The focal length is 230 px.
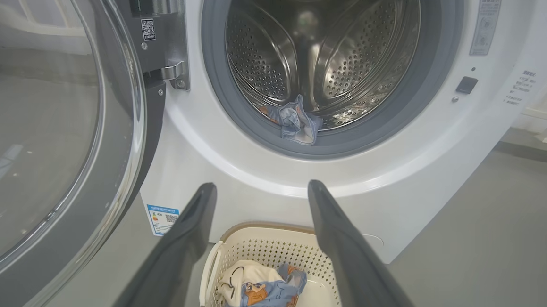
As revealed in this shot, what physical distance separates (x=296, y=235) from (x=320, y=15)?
0.490 meters

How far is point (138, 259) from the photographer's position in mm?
499

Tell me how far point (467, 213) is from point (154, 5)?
1.001 metres

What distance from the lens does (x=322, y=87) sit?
640 mm

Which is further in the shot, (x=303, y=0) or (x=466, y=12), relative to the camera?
(x=303, y=0)

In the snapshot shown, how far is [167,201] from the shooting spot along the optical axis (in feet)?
1.491

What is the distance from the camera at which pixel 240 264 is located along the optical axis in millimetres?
431

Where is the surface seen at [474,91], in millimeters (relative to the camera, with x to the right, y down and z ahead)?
(273, -85, 314)

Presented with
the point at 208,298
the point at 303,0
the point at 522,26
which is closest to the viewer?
the point at 522,26

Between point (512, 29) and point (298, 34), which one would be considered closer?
point (512, 29)

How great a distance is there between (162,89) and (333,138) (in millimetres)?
264

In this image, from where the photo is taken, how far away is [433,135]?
0.359m

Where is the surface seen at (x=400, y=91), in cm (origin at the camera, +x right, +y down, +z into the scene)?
(19.1, -9.4, 35.3)

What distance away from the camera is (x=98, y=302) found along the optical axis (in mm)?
427

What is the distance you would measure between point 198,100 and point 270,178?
0.601ft

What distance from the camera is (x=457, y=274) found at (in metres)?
0.592

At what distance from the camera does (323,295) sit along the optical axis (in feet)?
1.694

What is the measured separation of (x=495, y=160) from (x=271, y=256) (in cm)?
118.9

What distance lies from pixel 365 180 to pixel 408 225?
0.511ft

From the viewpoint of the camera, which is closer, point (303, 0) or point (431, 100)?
point (431, 100)

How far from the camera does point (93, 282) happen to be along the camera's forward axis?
1.482 feet

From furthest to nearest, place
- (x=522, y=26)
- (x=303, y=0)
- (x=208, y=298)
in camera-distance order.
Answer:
(x=303, y=0) > (x=208, y=298) > (x=522, y=26)

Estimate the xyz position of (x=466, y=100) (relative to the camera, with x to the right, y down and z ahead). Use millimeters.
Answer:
(268, -74, 323)
